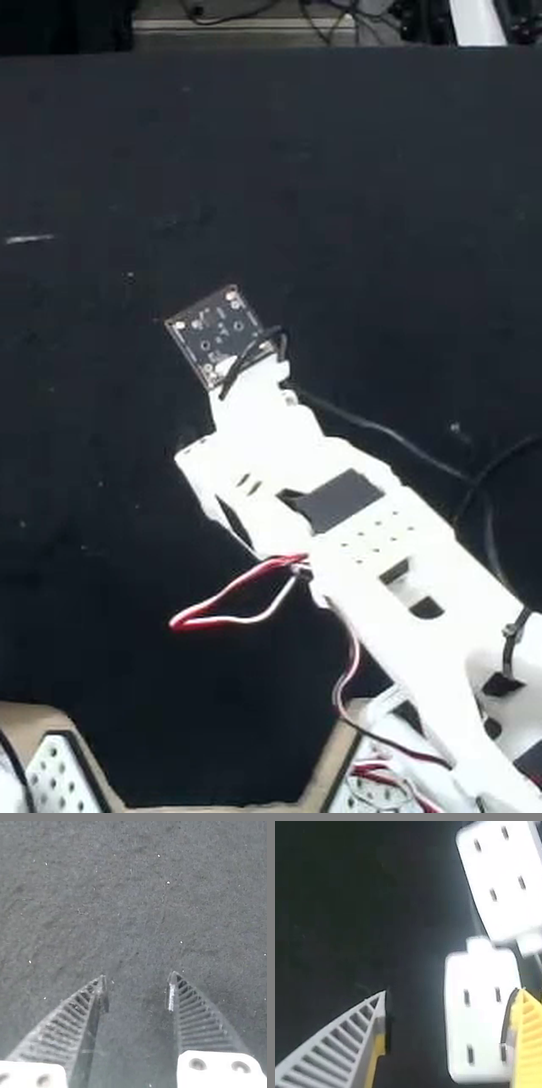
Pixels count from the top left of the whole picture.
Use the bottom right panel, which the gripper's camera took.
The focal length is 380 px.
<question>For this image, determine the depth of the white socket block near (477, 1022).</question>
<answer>~13.7 centimeters</answer>
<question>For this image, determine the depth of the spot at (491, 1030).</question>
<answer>~13.5 centimeters</answer>
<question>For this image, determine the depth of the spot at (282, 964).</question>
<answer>~19.4 centimeters</answer>
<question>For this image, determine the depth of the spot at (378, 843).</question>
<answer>~19.0 centimeters</answer>
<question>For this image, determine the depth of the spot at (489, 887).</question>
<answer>~15.0 centimeters</answer>
